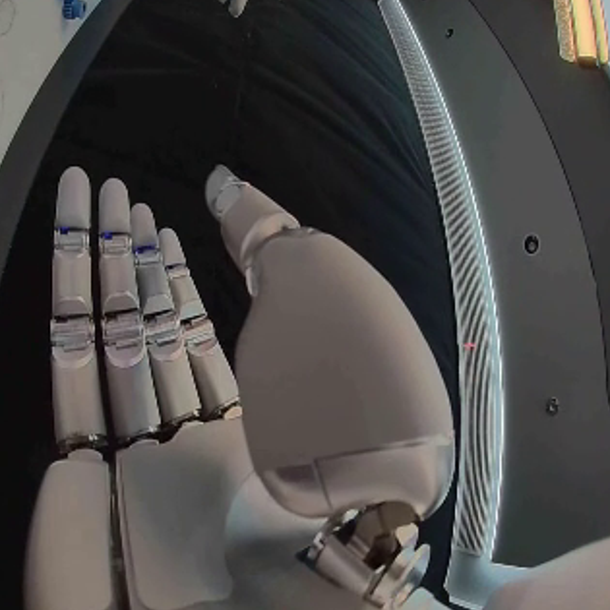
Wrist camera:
Estimate the camera's range to point <461, 70>. Reply in plain English.
Roughly 5.0 feet.
how far is point <456, 136> from point <452, 99> in real life
Reply in plain English.
It comes to 0.9 feet.
At what distance from the camera does point <64, 37> appear? Reply in plain English.
The depth is 0.4 feet.
Can you measure point <64, 37> to point <461, 70>? Reply in plain English.
Roughly 7.8 feet.
